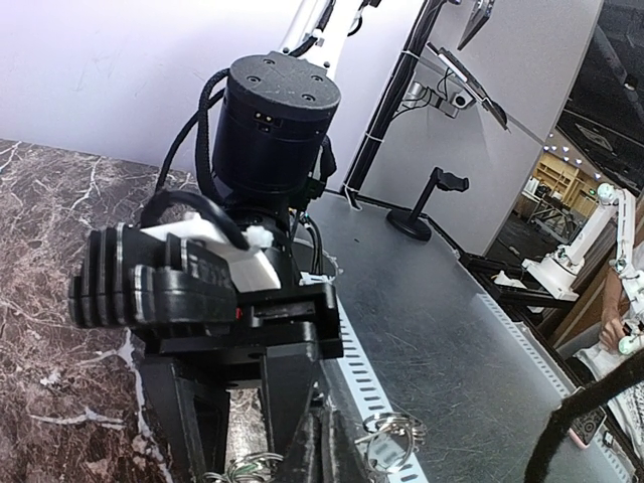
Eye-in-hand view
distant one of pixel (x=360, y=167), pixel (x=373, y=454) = pixel (x=360, y=167)
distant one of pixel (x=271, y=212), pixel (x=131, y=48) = pixel (x=131, y=48)
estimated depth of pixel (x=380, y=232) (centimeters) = 68.6
